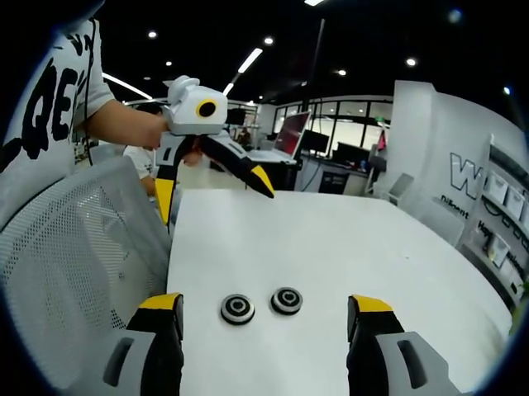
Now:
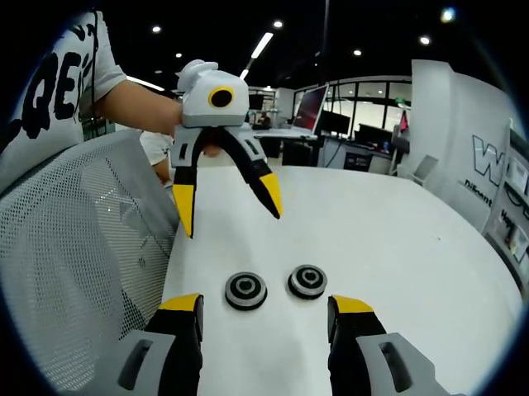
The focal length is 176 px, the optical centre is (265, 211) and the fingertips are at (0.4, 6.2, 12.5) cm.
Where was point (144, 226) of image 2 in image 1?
[128, 240]
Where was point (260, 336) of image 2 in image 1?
[251, 345]
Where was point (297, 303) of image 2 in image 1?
[279, 318]
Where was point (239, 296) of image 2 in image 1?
[232, 313]
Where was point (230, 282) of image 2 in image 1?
[225, 302]
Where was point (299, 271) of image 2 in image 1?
[280, 292]
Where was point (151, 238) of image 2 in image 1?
[135, 252]
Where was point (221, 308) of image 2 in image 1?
[218, 322]
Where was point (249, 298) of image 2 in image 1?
[241, 315]
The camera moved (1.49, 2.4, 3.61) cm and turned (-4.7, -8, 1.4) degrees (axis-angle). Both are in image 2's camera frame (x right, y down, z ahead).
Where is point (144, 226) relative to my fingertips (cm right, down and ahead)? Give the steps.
Same point in image 1: (128, 240)
Lens distortion: too large to triangulate
Estimated depth ≈ 20.8 cm
Right of the camera ≈ -17.5 cm
Down from the camera ≈ 2.1 cm
From the fingertips = (right, down, depth) − fingertips = (-17.5, 2.1, 20.8) − (0.4, 6.2, 12.5) = (-17.9, -4.1, 8.3) cm
Between the fingers? no
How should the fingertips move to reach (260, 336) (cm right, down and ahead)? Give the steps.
Same point in image 1: (251, 345)
Lens distortion: too large to triangulate
Estimated depth ≈ 13.5 cm
Right of the camera ≈ -0.5 cm
Down from the camera ≈ 11.7 cm
From the fingertips = (right, down, depth) − fingertips = (-0.5, 11.7, 13.5) − (0.4, 6.2, 12.5) = (-0.9, 5.5, 1.0) cm
Between the fingers? no
